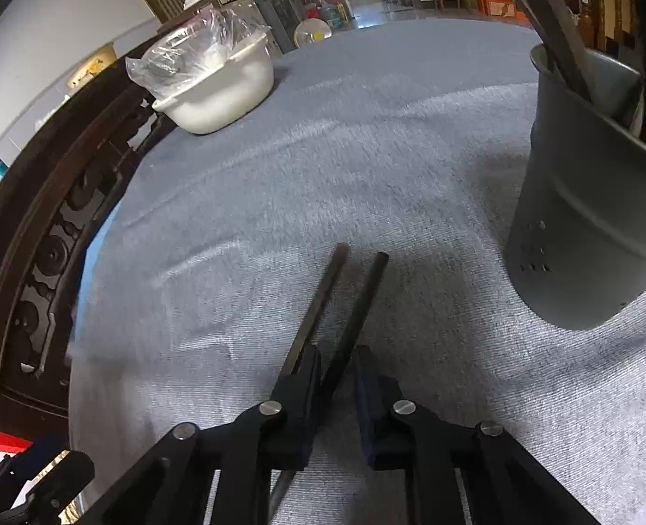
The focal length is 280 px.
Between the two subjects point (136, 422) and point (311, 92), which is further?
point (311, 92)

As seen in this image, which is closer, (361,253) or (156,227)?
(361,253)

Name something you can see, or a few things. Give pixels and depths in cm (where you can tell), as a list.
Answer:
- holder (593, 240)
- chopsticks (319, 302): 14.5 cm

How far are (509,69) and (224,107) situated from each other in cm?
33.7

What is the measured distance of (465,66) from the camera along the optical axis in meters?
0.232

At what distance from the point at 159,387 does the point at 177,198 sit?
19.5cm

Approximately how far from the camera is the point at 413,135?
19.0 cm

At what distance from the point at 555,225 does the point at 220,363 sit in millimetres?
170

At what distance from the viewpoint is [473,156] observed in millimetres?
161

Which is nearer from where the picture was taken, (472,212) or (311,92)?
(472,212)

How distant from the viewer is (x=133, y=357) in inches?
6.94

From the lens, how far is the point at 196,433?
6.3 cm

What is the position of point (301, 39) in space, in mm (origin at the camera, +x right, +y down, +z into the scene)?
(-191, -1796, 1770)

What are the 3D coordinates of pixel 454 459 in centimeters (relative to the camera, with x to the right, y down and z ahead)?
(3.6, 5.4, 5.9)

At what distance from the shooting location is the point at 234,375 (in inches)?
5.53

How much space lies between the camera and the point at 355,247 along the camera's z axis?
0.512ft

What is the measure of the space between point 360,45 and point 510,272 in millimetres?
428

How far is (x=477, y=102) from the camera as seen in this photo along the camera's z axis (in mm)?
191
